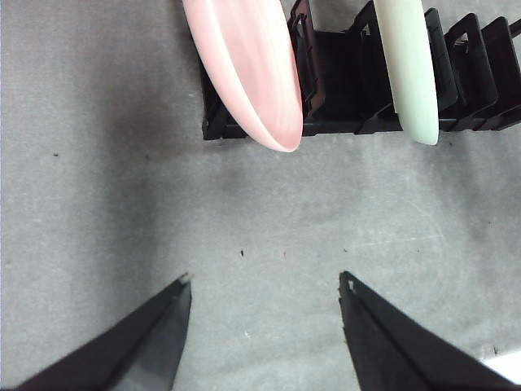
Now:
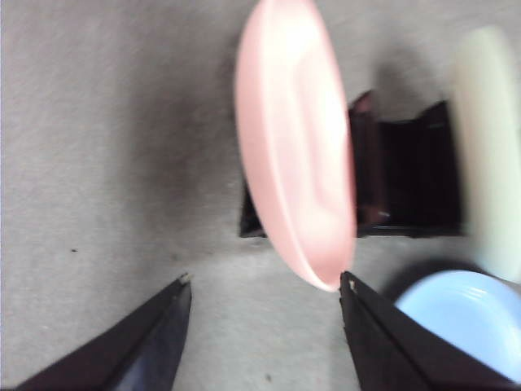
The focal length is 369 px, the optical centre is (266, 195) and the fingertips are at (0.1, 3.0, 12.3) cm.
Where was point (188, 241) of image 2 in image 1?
[158, 144]
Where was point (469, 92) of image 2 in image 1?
out of view
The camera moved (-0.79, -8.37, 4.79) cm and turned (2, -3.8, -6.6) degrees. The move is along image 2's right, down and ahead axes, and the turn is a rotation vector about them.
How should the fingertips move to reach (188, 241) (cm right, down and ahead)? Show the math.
Same point in image 1: (158, 144)
Lens distortion: small
Without the rotation = (158, 144) rotated by (-2, 3.8, 6.6) degrees = (190, 147)
Disparity in y = 147 - 241 = -94 px
Pixels from centre = 147 - 195 = -48 px
Depth = (focal length * move down - pixels from centre * move ahead) / disparity = (369 * (-8.37) - (-48) * 4.79) / (-94) = (-3088.53 - (-229.92)) / (-94) = -2858.61 / (-94) = 30.4 cm
Right of the camera = (x - centre x) * depth / focal length = (188 - 266) * 30.4 / 369 = -6.4 cm
Down from the camera = (y - centre y) * depth / focal length = (241 - 195) * 30.4 / 369 = 3.8 cm
From the fingertips = (right, down, depth) - fingertips = (-6.4, 3.8, 30.4) - (0.1, 3.0, 12.3) = (-6.5, 0.8, 18.1) cm
Would closing now pinch that exact spot? no
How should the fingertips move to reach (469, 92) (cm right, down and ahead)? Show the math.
Same point in image 1: out of view, so can't triangulate
Estimated depth ~ 25.3 cm
Right of the camera = (x - centre x) * depth / focal length = (469 - 266) * 25.3 / 369 = 13.9 cm
Down from the camera = (y - centre y) * depth / focal length = (92 - 195) * 25.3 / 369 = -7.1 cm
From the fingertips = (right, down, depth) - fingertips = (13.9, -7.1, 25.3) - (0.1, 3.0, 12.3) = (13.8, -10.1, 13.0) cm
Would closing now pinch that exact spot? no
